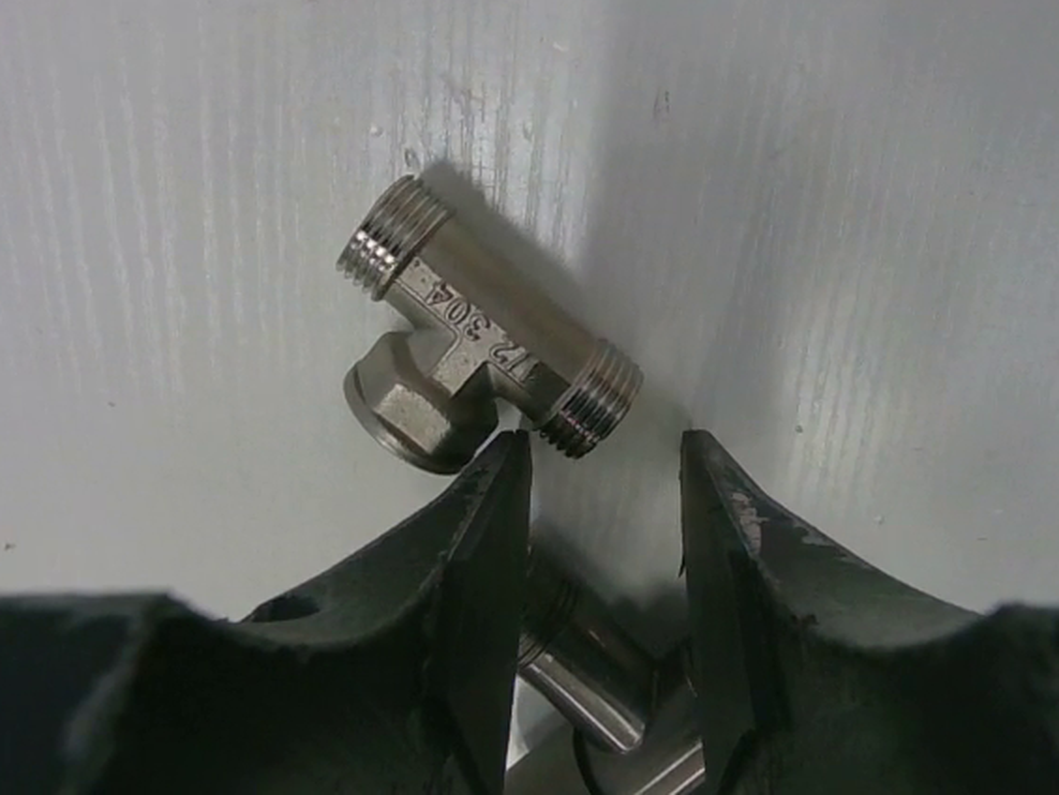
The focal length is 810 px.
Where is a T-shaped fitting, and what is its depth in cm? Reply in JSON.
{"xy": [493, 345], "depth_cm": 13.2}
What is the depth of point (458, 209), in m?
0.14
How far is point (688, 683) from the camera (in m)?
0.15
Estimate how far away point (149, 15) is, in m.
0.13
